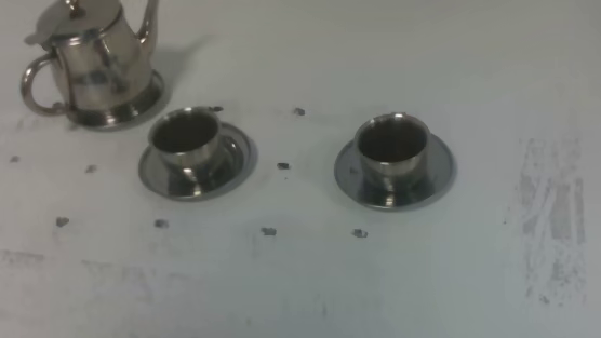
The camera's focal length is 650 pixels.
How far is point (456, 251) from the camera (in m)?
0.470
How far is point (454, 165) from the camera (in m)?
0.527
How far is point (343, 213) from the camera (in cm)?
50.6
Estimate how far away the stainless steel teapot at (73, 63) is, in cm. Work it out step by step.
Physical size ≈ 10.4 cm
Endpoints: (31, 63), (149, 63)
Size in the image = 149 - 31 = 118 px
Distance = focal length · physical size / size in the image = 650 · 10.4 / 118 = 57.3 cm
